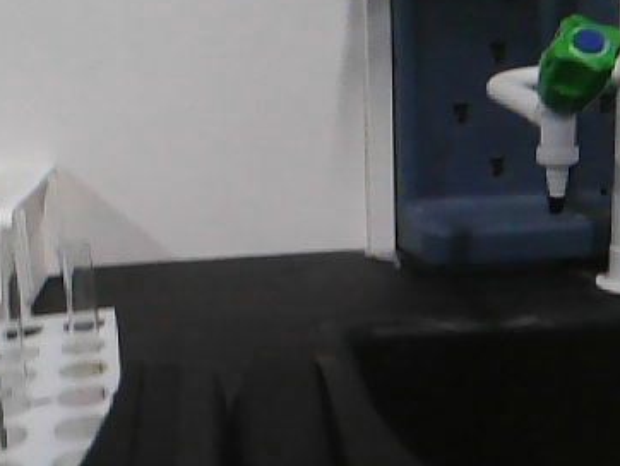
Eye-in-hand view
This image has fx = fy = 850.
camera distance pixel 146,153 minus pixel 221,350	17.5cm
viewer distance to pixel 329,196	86.6cm
distance from camera to pixel 581,382	70.0cm
pixel 345,161 depth estimate	85.7cm
pixel 211,225 z distance from camera	86.0cm
distance from camera to pixel 478,14	80.3cm
